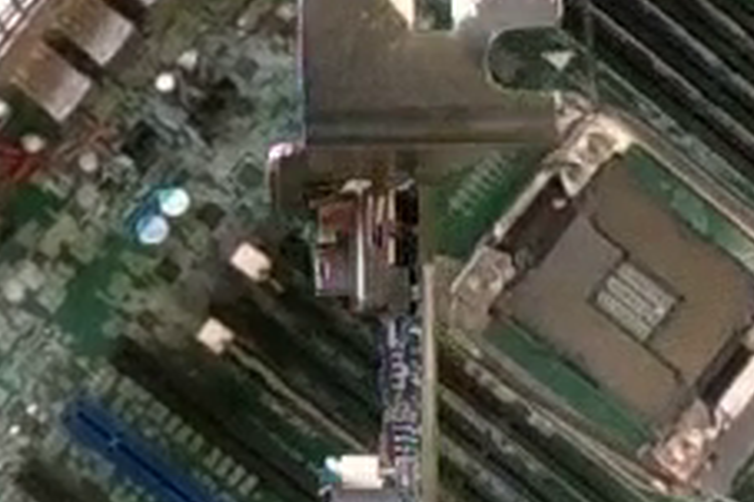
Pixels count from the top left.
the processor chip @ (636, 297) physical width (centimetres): 5.4
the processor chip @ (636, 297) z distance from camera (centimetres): 34.7
